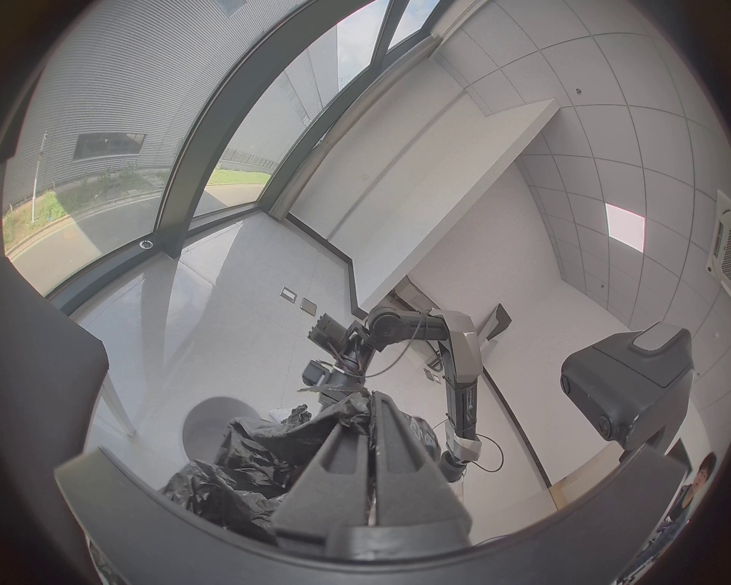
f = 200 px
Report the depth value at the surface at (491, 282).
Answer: 10.1 feet.
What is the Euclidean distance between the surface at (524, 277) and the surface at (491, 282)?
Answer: 2.7 feet.
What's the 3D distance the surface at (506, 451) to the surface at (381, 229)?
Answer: 12.6 feet.
